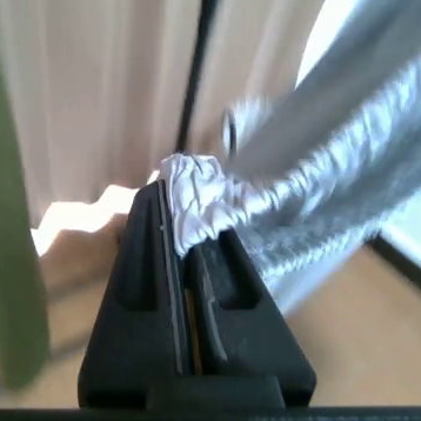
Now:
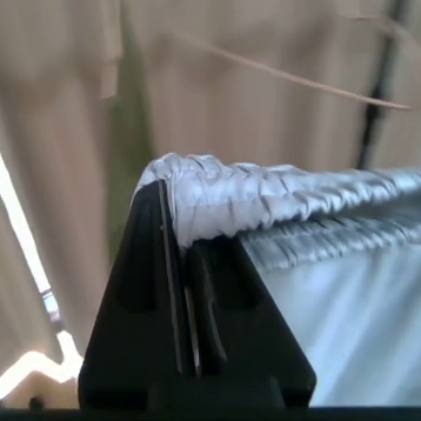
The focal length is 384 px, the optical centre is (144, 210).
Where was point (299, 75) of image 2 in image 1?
out of view
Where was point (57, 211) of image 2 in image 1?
out of view
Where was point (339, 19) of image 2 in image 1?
out of view
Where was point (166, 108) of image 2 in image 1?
out of view
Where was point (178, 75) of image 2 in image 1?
out of view
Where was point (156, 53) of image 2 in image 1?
out of view
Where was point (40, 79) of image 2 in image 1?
out of view
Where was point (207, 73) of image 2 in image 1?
out of view
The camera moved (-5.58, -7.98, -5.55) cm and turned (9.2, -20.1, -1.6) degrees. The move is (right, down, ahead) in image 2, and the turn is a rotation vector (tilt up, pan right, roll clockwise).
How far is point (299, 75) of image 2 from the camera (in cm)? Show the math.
Same point in image 1: out of view, so can't triangulate
Depth by eye ≈ 84.6 cm
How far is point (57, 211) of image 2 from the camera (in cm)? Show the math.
Same point in image 1: out of view, so can't triangulate
Depth by eye ≈ 88.0 cm
